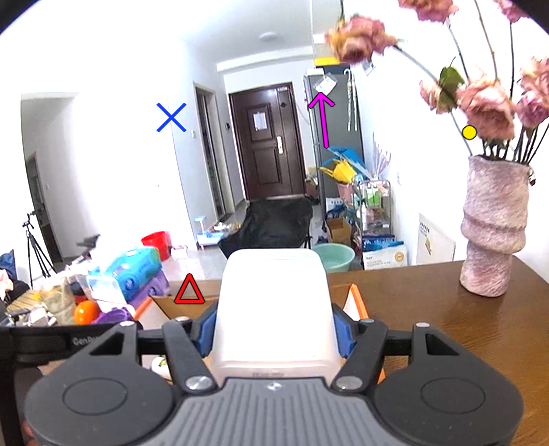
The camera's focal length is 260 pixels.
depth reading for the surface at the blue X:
235 cm
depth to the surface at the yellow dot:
65 cm
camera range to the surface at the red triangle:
54 cm
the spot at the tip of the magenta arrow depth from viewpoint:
243 cm
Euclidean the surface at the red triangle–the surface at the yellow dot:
103 cm
